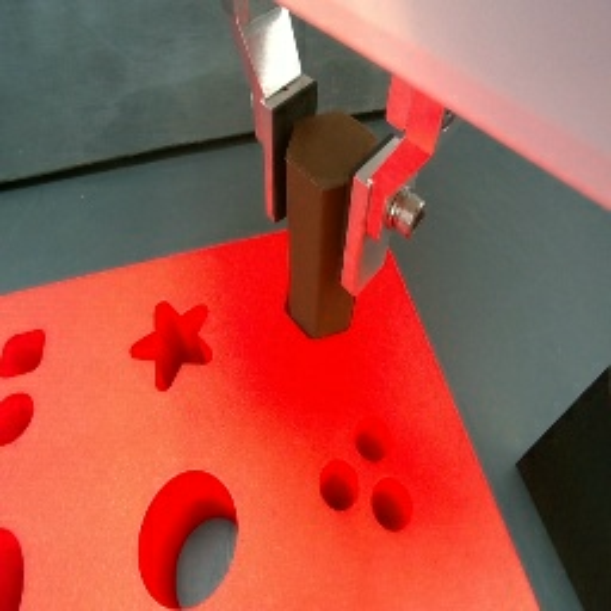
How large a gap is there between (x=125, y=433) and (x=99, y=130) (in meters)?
0.232

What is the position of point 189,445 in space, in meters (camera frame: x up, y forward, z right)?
(-0.041, 0.150, -0.044)

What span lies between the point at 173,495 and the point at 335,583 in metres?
0.068

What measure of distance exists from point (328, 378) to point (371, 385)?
1.9 centimetres

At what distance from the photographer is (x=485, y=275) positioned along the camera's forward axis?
0.260 meters

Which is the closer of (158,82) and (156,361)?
(156,361)

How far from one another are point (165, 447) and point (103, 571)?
37 mm

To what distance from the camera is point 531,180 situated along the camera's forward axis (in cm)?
31.2

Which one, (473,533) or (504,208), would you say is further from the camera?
(504,208)

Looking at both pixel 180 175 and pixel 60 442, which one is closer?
pixel 60 442

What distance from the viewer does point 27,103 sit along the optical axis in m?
0.292

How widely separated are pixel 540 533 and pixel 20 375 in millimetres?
249

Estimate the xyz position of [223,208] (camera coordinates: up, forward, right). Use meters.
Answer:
(0.058, 0.292, -0.059)

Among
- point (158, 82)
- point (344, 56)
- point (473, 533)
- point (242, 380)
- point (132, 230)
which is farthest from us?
point (344, 56)

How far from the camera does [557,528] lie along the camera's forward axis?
175mm

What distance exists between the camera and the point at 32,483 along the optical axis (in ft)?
0.465

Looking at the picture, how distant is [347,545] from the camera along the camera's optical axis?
13.2 centimetres

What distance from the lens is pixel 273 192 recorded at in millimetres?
142

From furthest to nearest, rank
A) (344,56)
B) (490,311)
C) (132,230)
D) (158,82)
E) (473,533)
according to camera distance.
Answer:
(344,56) > (158,82) > (132,230) > (490,311) > (473,533)

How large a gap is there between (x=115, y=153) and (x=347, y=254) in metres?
0.263

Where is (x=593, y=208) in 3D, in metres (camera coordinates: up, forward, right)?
(0.060, 0.296, 0.235)

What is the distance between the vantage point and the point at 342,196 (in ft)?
0.405

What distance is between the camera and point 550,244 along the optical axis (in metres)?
0.275
